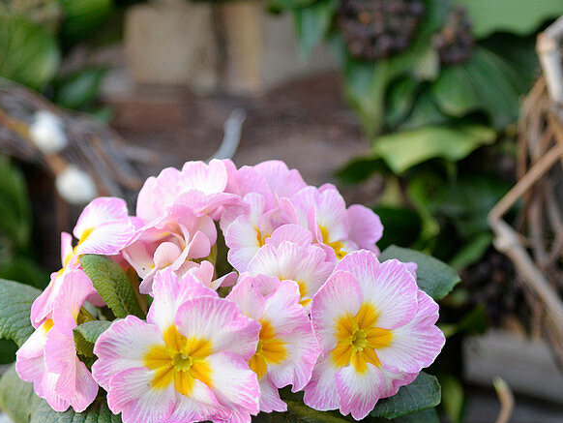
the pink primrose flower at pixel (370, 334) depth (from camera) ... 49.5 cm
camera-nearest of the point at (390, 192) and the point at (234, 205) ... The point at (234, 205)
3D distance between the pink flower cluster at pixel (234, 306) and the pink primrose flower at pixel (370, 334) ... 5.8 cm
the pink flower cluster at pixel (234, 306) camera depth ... 46.8 cm
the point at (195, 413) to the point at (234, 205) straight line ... 8.2 cm
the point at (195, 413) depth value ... 47.9 cm
